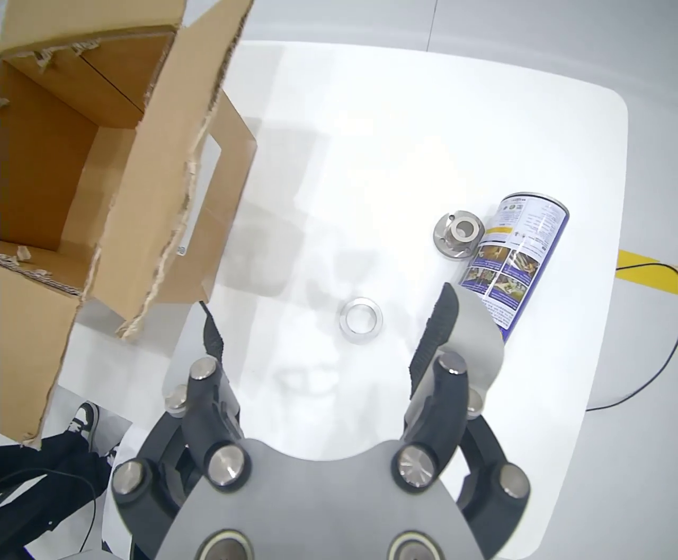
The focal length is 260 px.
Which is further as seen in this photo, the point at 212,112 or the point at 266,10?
the point at 266,10

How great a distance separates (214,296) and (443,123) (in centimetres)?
37.3

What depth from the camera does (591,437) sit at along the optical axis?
75.1 centimetres

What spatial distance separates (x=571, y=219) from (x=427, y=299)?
0.634ft

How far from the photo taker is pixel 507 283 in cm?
23.1

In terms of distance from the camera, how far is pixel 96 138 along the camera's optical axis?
0.394 m

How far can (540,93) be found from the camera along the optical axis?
0.957 feet

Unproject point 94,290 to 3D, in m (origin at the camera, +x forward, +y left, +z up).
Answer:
(0.197, 0.189, -0.007)

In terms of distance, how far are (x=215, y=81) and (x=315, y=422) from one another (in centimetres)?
33.3

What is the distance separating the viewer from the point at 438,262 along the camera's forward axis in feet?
0.986

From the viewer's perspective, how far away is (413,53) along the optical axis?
0.322m

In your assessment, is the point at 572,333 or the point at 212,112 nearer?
the point at 212,112

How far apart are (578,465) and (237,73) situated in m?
1.362

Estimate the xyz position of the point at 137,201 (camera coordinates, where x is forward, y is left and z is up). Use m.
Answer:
(0.174, 0.136, 0.057)

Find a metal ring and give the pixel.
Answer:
(359, 320)

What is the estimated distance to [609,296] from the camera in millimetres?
266

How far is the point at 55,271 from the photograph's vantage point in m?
0.270

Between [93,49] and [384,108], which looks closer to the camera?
[93,49]
